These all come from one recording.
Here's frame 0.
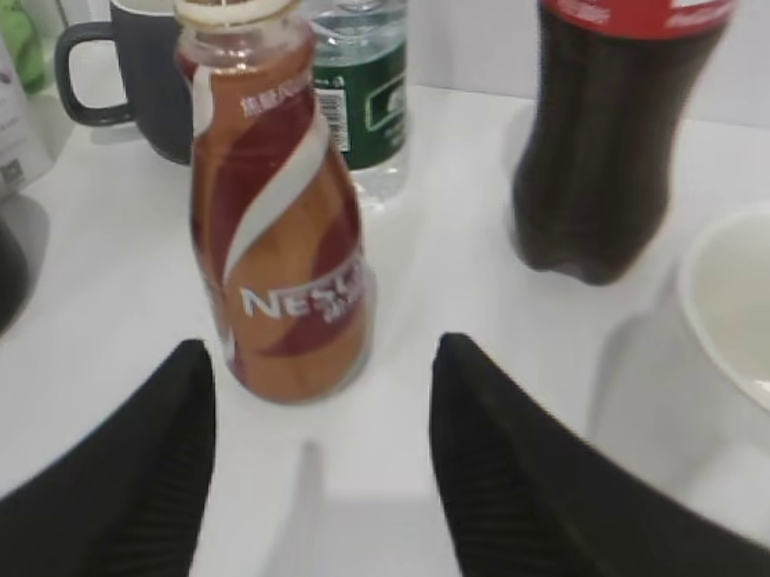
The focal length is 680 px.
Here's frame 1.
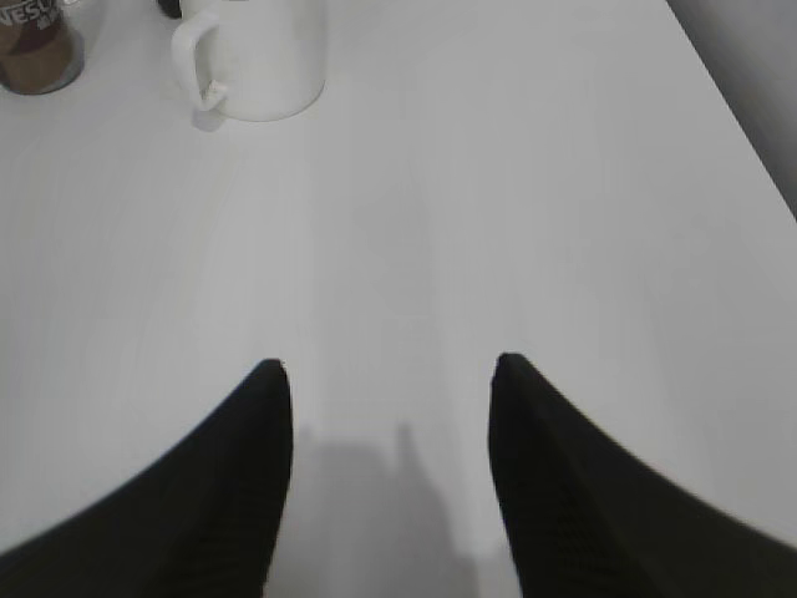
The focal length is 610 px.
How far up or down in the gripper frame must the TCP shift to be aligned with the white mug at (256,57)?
4 cm up
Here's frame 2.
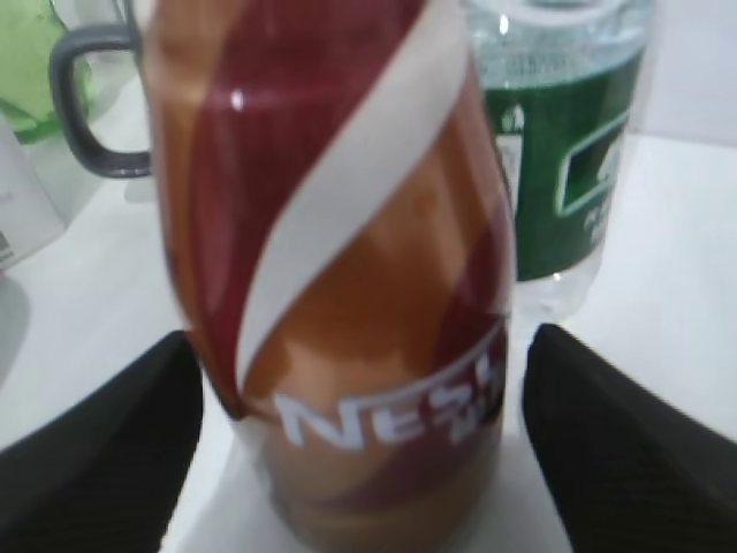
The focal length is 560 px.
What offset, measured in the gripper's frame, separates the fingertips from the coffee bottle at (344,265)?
0 cm left / 4 cm up / 3 cm back
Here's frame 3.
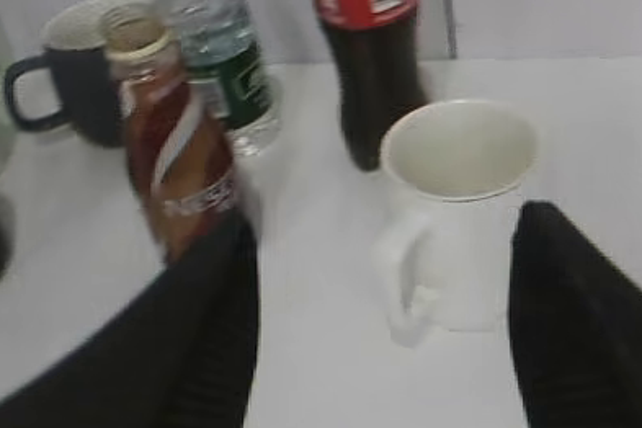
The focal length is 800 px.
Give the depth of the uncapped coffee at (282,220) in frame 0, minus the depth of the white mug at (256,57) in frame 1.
-19 cm
